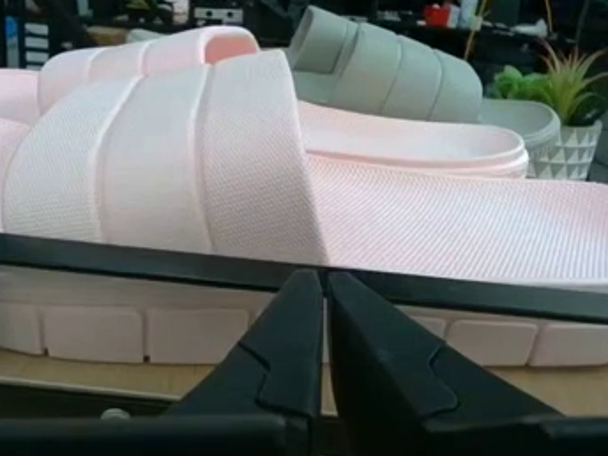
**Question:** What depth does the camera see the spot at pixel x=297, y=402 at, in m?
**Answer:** 0.062 m.

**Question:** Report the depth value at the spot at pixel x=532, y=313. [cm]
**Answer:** 13.9 cm.

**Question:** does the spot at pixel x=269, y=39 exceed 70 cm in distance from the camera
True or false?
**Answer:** False.

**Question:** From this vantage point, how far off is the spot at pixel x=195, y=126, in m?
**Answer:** 0.138 m.

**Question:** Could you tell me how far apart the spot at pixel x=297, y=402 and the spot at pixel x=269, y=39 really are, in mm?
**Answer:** 494 mm.

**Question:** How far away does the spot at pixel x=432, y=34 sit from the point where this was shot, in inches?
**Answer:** 170.2 in.

